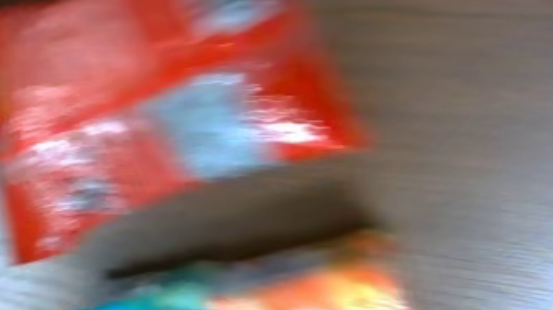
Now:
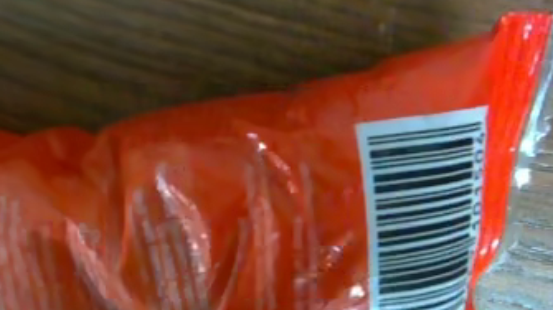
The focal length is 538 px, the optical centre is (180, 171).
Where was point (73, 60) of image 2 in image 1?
out of view
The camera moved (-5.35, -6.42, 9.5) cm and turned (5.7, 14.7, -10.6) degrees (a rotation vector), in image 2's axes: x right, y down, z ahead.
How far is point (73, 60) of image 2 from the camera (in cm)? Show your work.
Same point in image 1: out of view, so can't triangulate
Depth ≈ 11.1 cm
